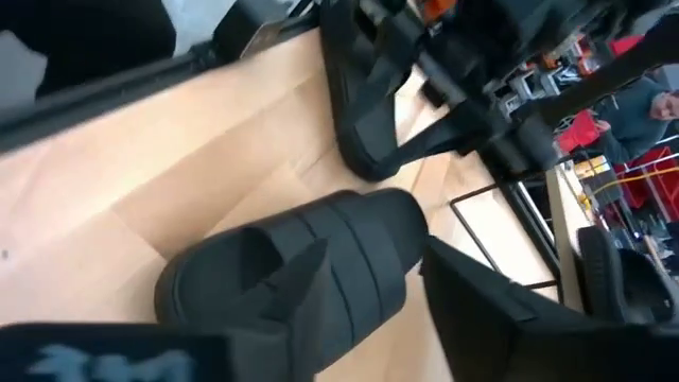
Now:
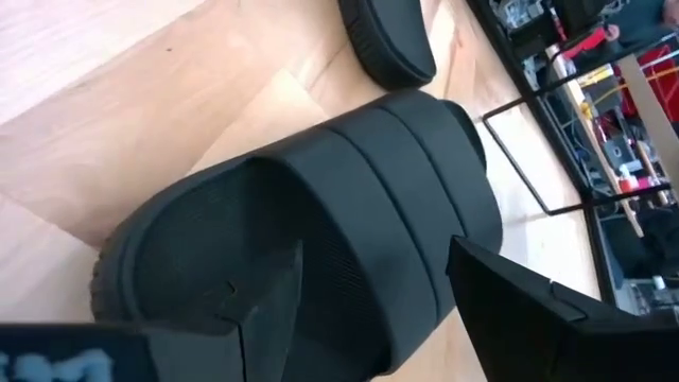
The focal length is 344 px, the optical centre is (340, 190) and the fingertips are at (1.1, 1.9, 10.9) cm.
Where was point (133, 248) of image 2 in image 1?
[179, 273]
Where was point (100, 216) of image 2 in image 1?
[169, 242]
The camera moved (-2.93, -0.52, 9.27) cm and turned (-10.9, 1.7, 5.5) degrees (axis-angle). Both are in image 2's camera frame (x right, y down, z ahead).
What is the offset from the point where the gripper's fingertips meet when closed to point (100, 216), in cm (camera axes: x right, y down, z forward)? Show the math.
Match in image 1: (169, 242)
Lens distortion: small
Without the rotation = (169, 242) rotated by (10.9, -1.7, -5.5) degrees = (161, 193)
Parallax in x = 161 − 100 = 61 px
Pixels from centre = 161 − 340 = -179 px
Depth = (focal length × move right − pixels from centre × move ahead) ÷ parallax = (344 × (-2.93) − (-179) × 9.27) ÷ 61 = (-1007.92 − (-1659.33)) ÷ 61 = 651.41 ÷ 61 = 10.7 cm
Right of the camera = (x − centre x) × depth ÷ focal length = (100 − 340) × 10.7 ÷ 344 = -7.5 cm
Down from the camera = (y − centre y) × depth ÷ focal length = (216 − 190) × 10.7 ÷ 344 = 0.8 cm
From the fingertips = (right, down, depth) − fingertips = (-7.5, 0.8, 10.7) − (1.1, 1.9, 10.9) = (-8.6, -1.1, -0.2) cm
Would the fingertips close on that exact spot? no
